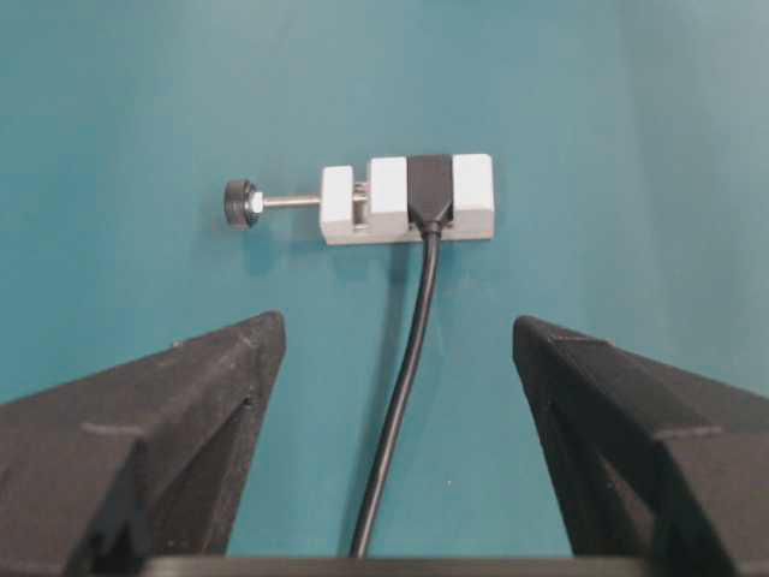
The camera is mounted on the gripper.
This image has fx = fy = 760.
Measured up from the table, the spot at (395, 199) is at two centimetres.
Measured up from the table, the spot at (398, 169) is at two centimetres.
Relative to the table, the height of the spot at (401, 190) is two centimetres.
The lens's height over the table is twenty-six centimetres.
